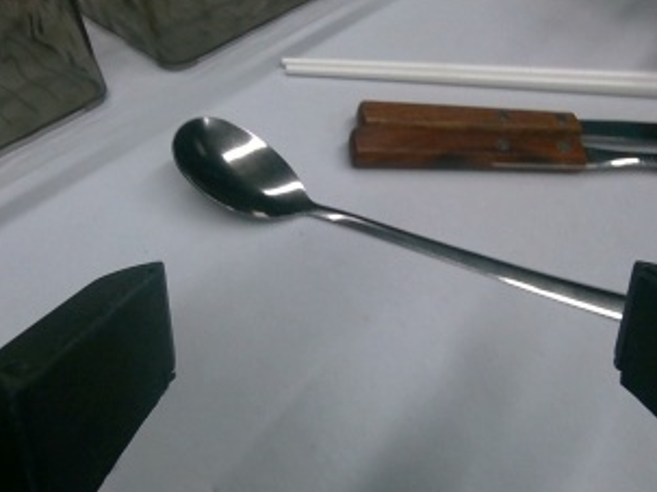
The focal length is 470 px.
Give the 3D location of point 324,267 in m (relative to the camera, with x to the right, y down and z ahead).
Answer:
(-0.001, 0.007, 0.163)

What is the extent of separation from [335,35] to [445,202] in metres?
0.12

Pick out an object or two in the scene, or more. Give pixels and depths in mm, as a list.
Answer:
- spoon [250,172]: 170 mm

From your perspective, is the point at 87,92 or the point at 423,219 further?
the point at 87,92

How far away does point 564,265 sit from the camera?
0.17 meters

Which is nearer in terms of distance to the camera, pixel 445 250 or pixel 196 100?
pixel 445 250

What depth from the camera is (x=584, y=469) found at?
0.422 ft

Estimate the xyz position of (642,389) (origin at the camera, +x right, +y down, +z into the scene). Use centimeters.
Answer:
(5.5, 2.5, 7.9)

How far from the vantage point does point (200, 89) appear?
8.43 inches

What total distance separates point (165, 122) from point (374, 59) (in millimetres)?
106

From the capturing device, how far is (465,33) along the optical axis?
25.7 cm

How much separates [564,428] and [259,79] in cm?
18.8

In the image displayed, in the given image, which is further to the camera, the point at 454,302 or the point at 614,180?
the point at 614,180

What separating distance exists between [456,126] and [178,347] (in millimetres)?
135

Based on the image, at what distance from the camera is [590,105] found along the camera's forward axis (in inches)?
8.94

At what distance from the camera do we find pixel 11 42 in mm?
166

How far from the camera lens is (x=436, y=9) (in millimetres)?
270

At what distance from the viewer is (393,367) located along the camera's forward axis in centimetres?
14.4
